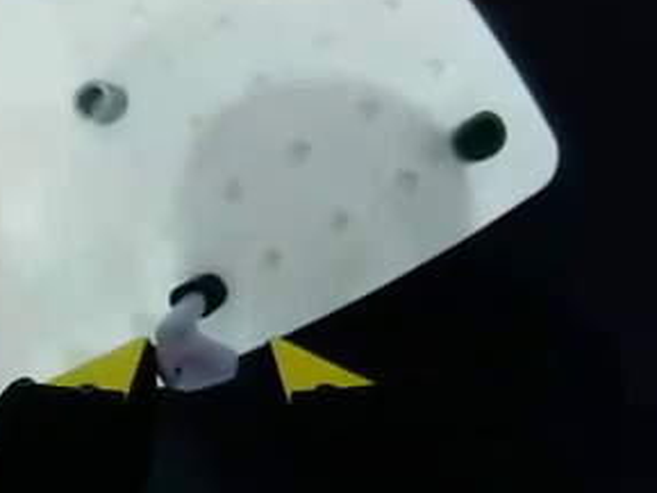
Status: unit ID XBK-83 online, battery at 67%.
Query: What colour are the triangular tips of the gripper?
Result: Yellow
Query: Say the depth of the surface at (326, 126). (Unit: inches) Digits only.
Result: 4.6
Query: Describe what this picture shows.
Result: A gripper with yellow-tipped fingers is at a small pale object shaped like an earbud, near the edge of a white surface with a few short round posts or holes and small marks on it, against a dark background.
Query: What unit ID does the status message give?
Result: The unit ID is XBK-83.
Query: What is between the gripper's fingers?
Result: A small white earbud-like object
